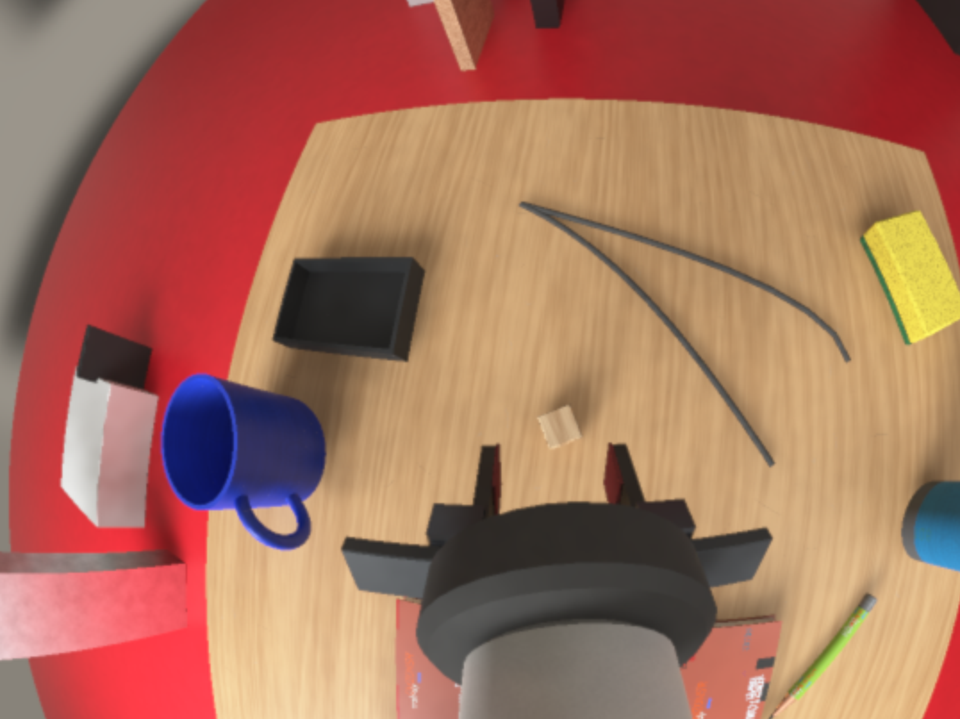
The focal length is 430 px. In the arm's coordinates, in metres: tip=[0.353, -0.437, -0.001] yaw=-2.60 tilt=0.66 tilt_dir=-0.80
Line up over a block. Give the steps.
Block: at (559, 427)
Spot straight below the gripper: (570, 460)
Error right in the image ≈ -0.004 m
Error up in the image ≈ 0.019 m
Image right, in the arm's axes = (cos(yaw), sin(yaw)) = (cos(-2.60), sin(-2.60)) = (-0.857, -0.516)
Image up, in the arm's axes = (-sin(yaw), cos(yaw)) = (0.516, -0.857)
Move = error right × image right + error up × image up = -0.004 × (-0.857, -0.516) + 0.019 × (0.516, -0.857) = (0.013, -0.014) m
Target = tip + move = (0.353, -0.437) + (0.013, -0.014) = (0.366, -0.451) m
Length of the move = √(0.013² + (-0.014)²) = 0.019 m
Lined up already (within 0.02 m)? 0.019 < 0.02, so yes
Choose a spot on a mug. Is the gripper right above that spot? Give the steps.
Mug: at (261, 461)
Spot straight below the gripper: (570, 460)
Error right in the image ≈ -0.169 m
Error up in the image ≈ -0.011 m
Image right, in the arm's axes = (cos(yaw), sin(yaw)) = (cos(-2.60), sin(-2.60)) = (-0.857, -0.516)
Image up, in the arm's axes = (-sin(yaw), cos(yaw)) = (0.516, -0.857)
Move = error right × image right + error up × image up = -0.169 × (-0.857, -0.516) + (-0.011) × (0.516, -0.857) = (0.139, 0.097) m
Target = tip + move = (0.353, -0.437) + (0.139, 0.097) = (0.492, -0.340) m
Length of the move = √(0.139² + 0.097²) = 0.169 m
Lined up (within 0.02 m)? 0.169 ≥ 0.02, so no
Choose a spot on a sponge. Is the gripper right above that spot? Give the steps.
Sponge: at (912, 275)
Spot straight below the gripper: (570, 460)
Error right in the image ≈ 0.243 m
Error up in the image ≈ 0.098 m
Image right, in the arm's axes = (cos(yaw), sin(yaw)) = (cos(-2.60), sin(-2.60)) = (-0.857, -0.516)
Image up, in the arm's axes = (-sin(yaw), cos(yaw)) = (0.516, -0.857)
Move = error right × image right + error up × image up = 0.243 × (-0.857, -0.516) + 0.098 × (0.516, -0.857) = (-0.158, -0.209) m
Target = tip + move = (0.353, -0.437) + (-0.158, -0.209) = (0.195, -0.646) m
Length of the move = √((-0.158)² + (-0.209)²) = 0.262 m
Lined up (within 0.02 m)? 0.262 ≥ 0.02, so no
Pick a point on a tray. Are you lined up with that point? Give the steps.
Tray: at (350, 305)
Spot straight below the gripper: (570, 460)
Error right in the image ≈ -0.156 m
Error up in the image ≈ 0.105 m
Image right, in the arm's axes = (cos(yaw), sin(yaw)) = (cos(-2.60), sin(-2.60)) = (-0.857, -0.516)
Image up, in the arm's axes = (-sin(yaw), cos(yaw)) = (0.516, -0.857)
Move = error right × image right + error up × image up = -0.156 × (-0.857, -0.516) + 0.105 × (0.516, -0.857) = (0.188, -0.009) m
Target = tip + move = (0.353, -0.437) + (0.188, -0.009) = (0.541, -0.446) m
Length of the move = √(0.188² + (-0.009)²) = 0.188 m
Lined up (within 0.02 m)? 0.188 ≥ 0.02, so no
